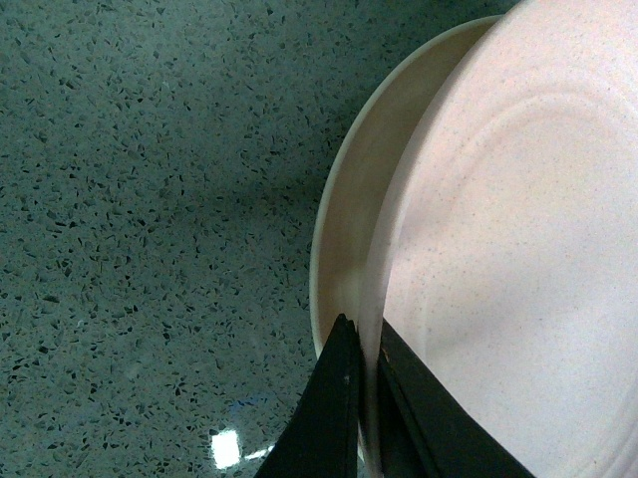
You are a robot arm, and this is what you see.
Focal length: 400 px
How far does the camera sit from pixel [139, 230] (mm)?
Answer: 136 mm
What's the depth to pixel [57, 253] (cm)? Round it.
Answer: 13 cm
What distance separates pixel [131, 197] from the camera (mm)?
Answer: 135 mm
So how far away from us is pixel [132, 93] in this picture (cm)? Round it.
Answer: 13 cm
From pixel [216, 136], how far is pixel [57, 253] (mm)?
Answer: 66 mm
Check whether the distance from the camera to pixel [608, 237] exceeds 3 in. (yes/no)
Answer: Yes
